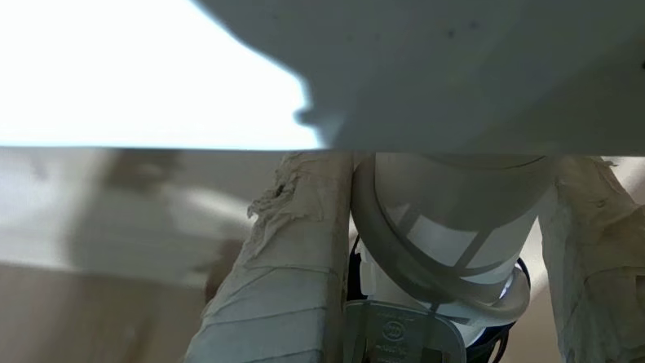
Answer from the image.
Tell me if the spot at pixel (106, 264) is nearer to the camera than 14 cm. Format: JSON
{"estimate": false}
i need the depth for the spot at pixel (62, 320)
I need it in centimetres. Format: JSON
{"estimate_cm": 26.8}
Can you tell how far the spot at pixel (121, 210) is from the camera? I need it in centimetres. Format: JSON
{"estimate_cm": 25.4}
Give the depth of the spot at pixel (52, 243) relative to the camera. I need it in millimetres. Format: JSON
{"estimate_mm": 269}
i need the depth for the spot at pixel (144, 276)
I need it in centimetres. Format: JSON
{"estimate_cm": 28.6}
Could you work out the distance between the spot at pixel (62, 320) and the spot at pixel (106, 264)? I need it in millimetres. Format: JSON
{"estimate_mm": 31}
